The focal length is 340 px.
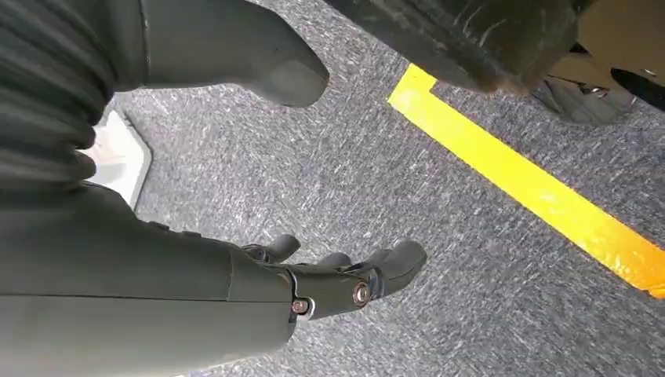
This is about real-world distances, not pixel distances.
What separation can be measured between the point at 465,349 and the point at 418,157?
15.21 inches

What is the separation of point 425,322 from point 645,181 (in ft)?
1.436

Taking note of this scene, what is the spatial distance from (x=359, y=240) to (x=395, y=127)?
0.250m

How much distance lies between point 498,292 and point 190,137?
2.889 feet

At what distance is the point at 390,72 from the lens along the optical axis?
0.641m

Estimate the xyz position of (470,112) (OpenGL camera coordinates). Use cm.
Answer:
(23.4, 13.3, -57.5)

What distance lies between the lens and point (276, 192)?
2.755 ft

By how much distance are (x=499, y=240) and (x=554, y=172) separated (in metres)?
0.142

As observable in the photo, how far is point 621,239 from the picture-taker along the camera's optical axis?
497 millimetres

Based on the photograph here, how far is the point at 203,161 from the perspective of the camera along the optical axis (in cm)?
97.6

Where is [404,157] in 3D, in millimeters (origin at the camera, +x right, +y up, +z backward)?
(136, 64, -650)

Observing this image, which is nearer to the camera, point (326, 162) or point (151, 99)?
point (326, 162)

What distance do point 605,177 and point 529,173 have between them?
97 mm

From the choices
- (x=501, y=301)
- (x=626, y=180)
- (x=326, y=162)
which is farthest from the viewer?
(x=326, y=162)

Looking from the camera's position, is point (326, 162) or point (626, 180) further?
point (326, 162)

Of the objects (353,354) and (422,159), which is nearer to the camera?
(422,159)

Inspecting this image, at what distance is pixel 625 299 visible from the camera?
0.510 metres

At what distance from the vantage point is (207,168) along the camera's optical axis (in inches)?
38.16

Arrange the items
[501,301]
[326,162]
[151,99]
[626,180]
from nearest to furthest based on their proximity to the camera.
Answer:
[626,180], [501,301], [326,162], [151,99]

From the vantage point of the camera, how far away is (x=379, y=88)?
65.9 centimetres

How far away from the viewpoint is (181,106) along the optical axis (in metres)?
0.990

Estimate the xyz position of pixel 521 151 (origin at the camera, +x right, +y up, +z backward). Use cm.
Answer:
(30.4, 6.4, -54.3)

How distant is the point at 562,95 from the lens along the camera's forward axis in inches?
19.08
